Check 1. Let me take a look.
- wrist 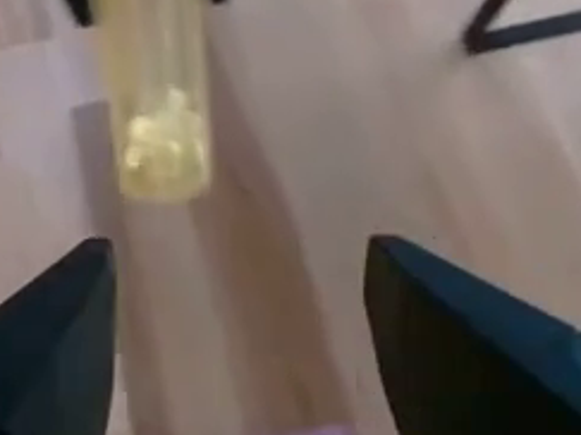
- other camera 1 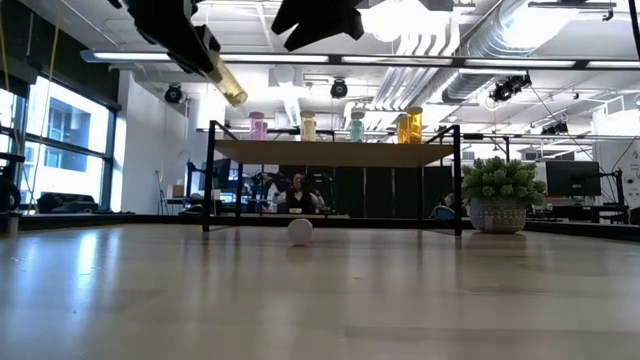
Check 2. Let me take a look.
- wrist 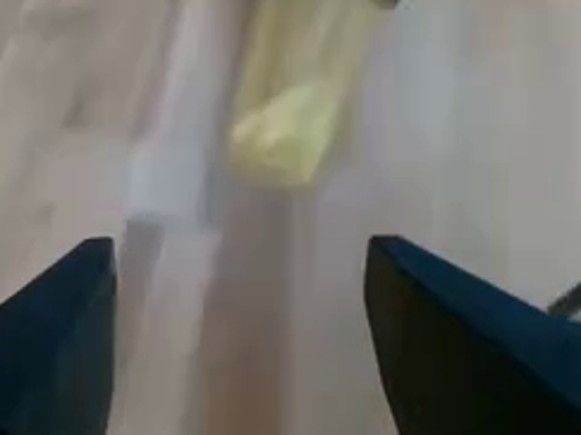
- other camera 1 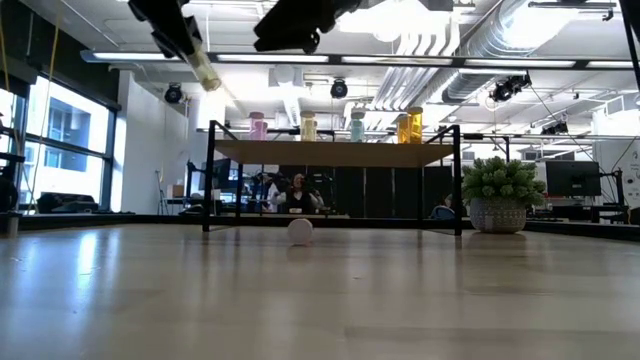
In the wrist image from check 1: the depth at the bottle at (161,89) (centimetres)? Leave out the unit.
16.2

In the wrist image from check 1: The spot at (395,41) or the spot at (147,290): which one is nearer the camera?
spot at (147,290)

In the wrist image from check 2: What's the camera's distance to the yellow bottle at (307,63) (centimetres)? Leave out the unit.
15.6

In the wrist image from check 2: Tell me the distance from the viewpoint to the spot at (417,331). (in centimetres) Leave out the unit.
9.2

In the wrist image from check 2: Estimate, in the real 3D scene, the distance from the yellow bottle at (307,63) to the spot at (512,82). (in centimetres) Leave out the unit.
29.9

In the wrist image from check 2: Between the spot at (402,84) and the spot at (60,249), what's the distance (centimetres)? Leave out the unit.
19.8

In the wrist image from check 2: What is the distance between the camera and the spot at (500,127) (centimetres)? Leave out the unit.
41.6

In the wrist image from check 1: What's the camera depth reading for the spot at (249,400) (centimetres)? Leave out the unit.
32.0

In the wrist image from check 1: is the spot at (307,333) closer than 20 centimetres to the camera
no

